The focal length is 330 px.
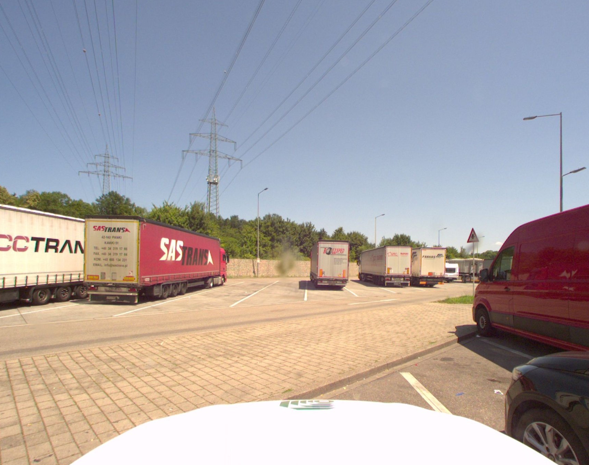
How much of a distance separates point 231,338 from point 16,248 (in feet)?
38.6

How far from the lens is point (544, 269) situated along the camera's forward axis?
5.62 meters

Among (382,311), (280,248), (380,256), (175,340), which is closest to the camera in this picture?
(175,340)

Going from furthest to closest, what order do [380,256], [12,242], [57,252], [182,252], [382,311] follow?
1. [380,256]
2. [182,252]
3. [57,252]
4. [12,242]
5. [382,311]

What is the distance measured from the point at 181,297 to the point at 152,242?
156 inches

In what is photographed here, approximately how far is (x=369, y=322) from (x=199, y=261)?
16.5 metres

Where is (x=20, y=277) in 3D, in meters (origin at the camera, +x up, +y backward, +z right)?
(-1.83, -13.65, -11.06)

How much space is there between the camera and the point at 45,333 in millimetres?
8603

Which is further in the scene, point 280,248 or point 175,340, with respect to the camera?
point 280,248

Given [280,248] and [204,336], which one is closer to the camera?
[204,336]

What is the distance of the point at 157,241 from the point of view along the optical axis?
56.1ft

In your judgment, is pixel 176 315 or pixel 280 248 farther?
pixel 280 248

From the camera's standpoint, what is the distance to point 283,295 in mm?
21331

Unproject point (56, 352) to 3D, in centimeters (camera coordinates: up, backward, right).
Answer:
(-208, -575, -417)

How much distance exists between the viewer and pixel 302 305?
15.5 m

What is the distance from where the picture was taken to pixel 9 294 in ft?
42.9

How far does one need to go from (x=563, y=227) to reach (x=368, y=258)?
3552 cm

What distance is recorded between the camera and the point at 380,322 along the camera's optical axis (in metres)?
9.13

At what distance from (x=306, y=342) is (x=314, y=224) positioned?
5735cm

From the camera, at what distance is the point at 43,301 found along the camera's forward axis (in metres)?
14.7

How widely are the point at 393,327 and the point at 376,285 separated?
84.0 feet

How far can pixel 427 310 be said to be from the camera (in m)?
11.9

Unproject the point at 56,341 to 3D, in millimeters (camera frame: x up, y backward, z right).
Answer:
(-2413, -7383, -5334)
